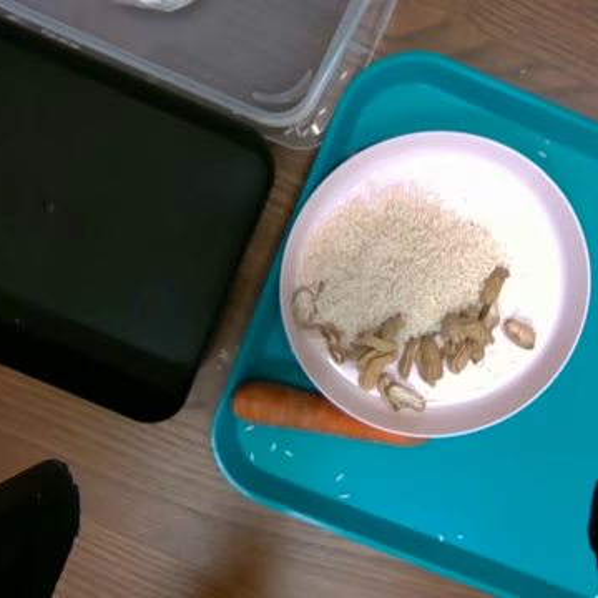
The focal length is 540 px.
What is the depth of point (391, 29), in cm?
32.0
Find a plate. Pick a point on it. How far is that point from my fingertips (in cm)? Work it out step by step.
Where the fingertips would meet: pixel (331, 492), depth ~ 9.5 cm
Plate: pixel (484, 180), depth ~ 32.6 cm
Forward = object depth - fingertip depth = 32.6 - 9.5 = 23.1 cm
Right of the fingertips ~ 9.0 cm
Down from the fingertips ~ -10.7 cm
Distance = sqrt(forward**2 + right**2 + down**2) = sqrt(23.1**2 + 9.0**2 + (-10.7)**2) = 27.0 cm
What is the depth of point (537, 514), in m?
0.371
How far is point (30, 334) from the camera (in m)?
0.356
